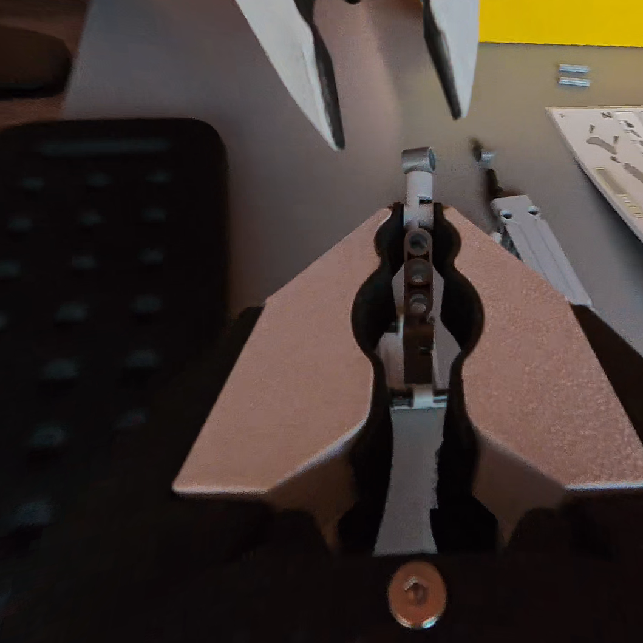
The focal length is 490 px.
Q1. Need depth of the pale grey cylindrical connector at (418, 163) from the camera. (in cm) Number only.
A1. 12.6

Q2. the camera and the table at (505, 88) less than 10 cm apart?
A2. nope

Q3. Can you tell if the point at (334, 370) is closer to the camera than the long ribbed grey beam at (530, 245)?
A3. yep

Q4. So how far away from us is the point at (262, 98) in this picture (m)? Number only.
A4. 0.286

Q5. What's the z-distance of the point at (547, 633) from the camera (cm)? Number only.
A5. 4.8

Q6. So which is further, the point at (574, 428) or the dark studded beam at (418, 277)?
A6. dark studded beam at (418, 277)

